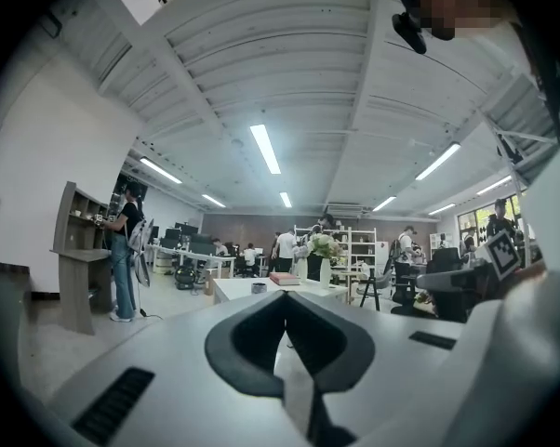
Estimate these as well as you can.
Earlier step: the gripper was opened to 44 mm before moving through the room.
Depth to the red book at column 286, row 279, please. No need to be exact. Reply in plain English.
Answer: 1.0 m, roughly.
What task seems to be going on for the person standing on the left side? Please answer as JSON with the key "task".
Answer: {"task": "standing at a desk and handling something on it"}
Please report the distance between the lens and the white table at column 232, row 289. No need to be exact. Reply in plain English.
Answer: 0.8 m or so.
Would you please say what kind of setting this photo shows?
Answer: An indoor open-plan workspace
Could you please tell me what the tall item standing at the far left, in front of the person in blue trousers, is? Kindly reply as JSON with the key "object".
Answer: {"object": "wooden desk with a raised shelf unit"}
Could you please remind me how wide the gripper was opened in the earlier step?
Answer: The gripper was opened to 44 mm.
